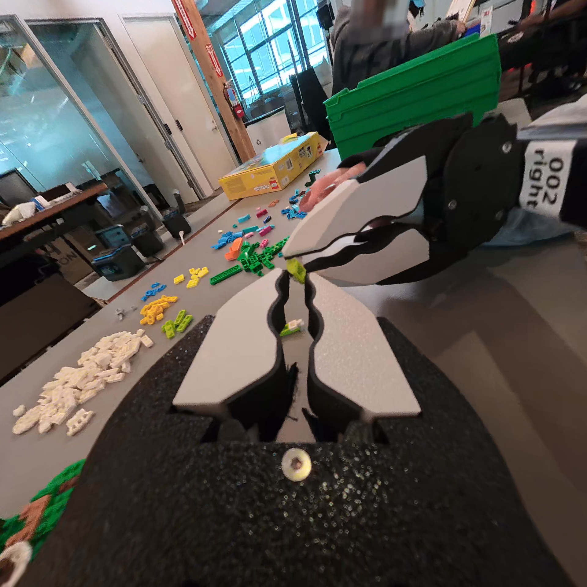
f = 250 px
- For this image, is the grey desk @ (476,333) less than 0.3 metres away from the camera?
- yep
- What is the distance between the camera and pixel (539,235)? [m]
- about 0.200 metres
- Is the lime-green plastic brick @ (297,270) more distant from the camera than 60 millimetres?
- yep
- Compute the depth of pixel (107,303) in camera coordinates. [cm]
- about 45.2 centimetres
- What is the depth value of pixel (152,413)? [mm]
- about 62 millimetres
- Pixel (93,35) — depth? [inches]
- about 125.1 inches
